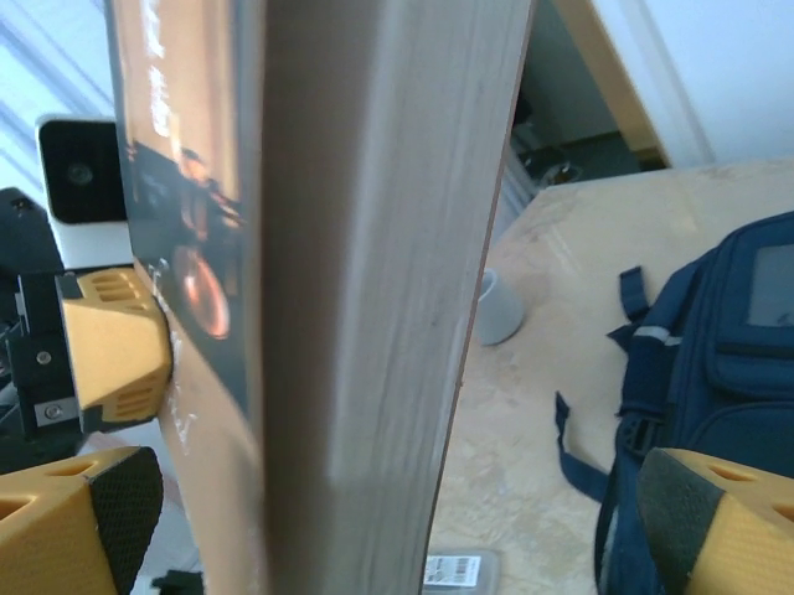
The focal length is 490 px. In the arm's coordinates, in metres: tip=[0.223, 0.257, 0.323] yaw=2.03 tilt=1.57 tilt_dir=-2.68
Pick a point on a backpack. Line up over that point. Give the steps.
Backpack: at (710, 350)
Where the gripper would land: below the image
Gap right in the image ~ 0.107 m
Gap up in the image ~ 0.242 m
Image right, in the arm's axes = (cos(yaw), sin(yaw)) = (cos(2.03), sin(2.03)) = (-0.443, 0.896)
Image up, in the arm's axes = (-sin(yaw), cos(yaw)) = (-0.896, -0.443)
Move = gap right * image right + gap up * image up = 0.107 * (-0.443, 0.896) + 0.242 * (-0.896, -0.443) = (-0.264, -0.011) m
Target = tip + move = (0.223, 0.257) + (-0.264, -0.011) = (-0.041, 0.246) m
Length of the move = sqrt((-0.264)**2 + (-0.011)**2) = 0.264 m
Already lined up (within 0.02 m)? 0.264 >= 0.02, so no
